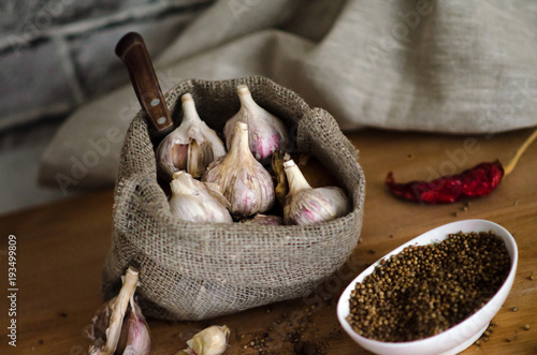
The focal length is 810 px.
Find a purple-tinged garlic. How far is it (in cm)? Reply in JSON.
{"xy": [242, 177], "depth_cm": 56.4}
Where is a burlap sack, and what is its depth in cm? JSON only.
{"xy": [228, 248], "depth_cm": 52.1}
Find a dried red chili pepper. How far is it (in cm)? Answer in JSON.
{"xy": [450, 185], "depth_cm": 65.4}
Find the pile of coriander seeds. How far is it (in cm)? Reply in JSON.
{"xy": [429, 286], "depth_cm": 53.3}
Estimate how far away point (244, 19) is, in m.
0.786
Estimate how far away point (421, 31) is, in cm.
72.7
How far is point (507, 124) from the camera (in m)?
0.696
